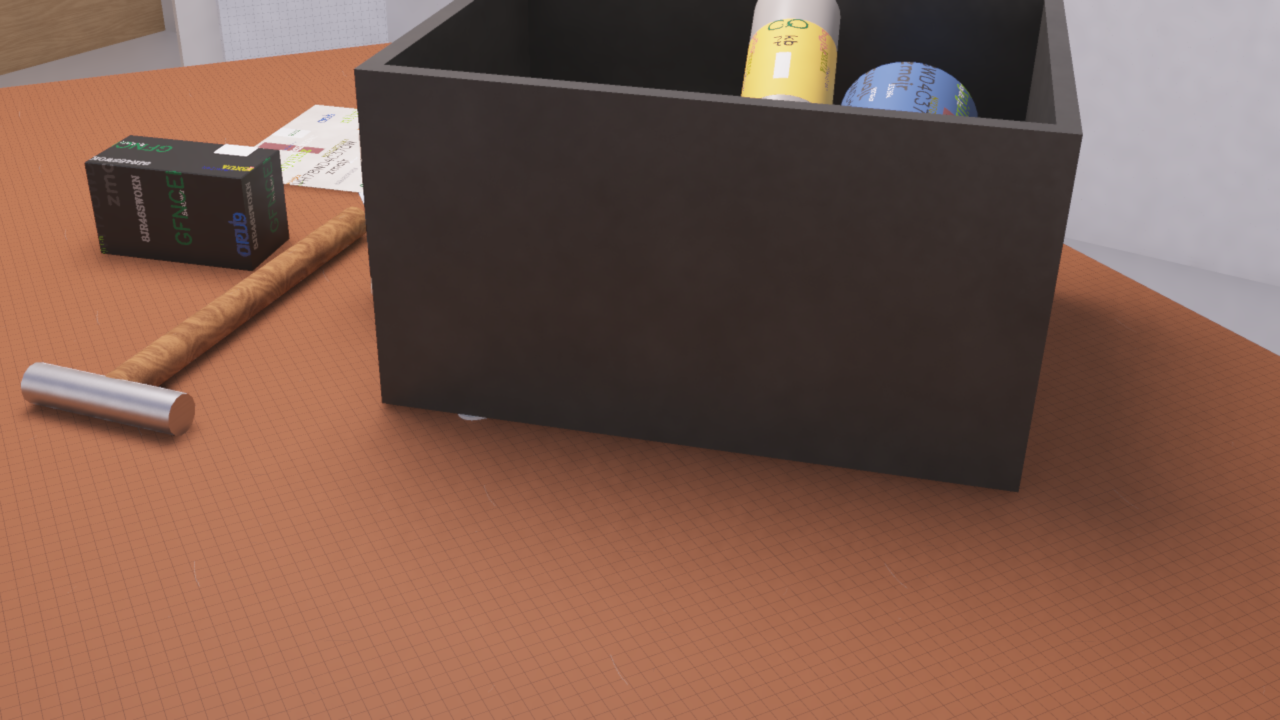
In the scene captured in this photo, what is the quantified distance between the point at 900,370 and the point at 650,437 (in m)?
0.161

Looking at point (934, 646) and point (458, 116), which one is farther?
point (458, 116)

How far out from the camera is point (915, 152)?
0.725 meters

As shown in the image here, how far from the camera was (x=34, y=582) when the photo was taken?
0.719 meters

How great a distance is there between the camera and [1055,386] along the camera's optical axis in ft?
3.026

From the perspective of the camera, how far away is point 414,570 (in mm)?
734

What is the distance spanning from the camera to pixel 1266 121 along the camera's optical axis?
124.84 inches

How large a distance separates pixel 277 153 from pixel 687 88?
326mm

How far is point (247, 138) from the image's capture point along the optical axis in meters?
1.324

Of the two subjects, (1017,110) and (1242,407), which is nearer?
(1242,407)

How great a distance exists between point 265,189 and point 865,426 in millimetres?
523

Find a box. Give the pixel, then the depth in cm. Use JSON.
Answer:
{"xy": [188, 202], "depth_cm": 104.2}

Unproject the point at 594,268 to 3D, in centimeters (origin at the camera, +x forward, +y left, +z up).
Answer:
(80.2, 2.7, 5.4)

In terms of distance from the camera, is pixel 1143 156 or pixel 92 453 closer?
pixel 92 453

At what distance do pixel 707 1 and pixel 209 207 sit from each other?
40.6 centimetres

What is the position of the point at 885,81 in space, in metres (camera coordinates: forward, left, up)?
(0.860, -0.154, 0.175)

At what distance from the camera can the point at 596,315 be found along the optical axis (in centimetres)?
81.6

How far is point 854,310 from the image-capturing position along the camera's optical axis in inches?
30.54
